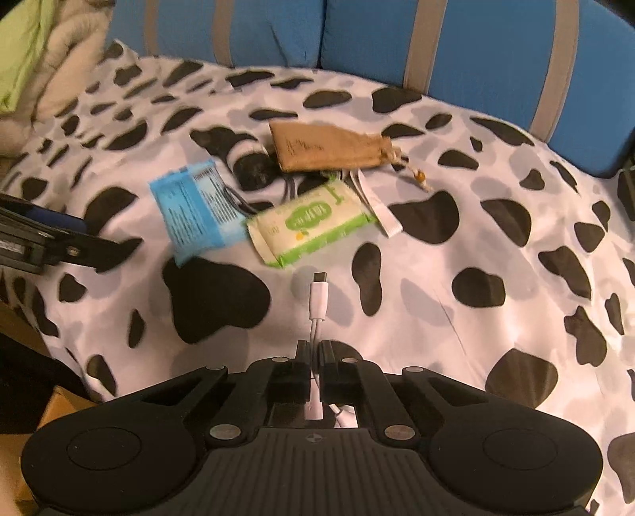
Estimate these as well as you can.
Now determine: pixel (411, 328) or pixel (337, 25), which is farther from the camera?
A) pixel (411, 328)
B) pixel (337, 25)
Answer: B
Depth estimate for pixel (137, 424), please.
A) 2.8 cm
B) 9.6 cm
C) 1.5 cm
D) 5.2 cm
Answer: D
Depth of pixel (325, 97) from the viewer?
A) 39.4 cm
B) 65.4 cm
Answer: A
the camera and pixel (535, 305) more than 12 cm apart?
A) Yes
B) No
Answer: A
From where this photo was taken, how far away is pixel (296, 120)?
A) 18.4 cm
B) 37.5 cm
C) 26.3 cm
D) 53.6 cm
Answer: B
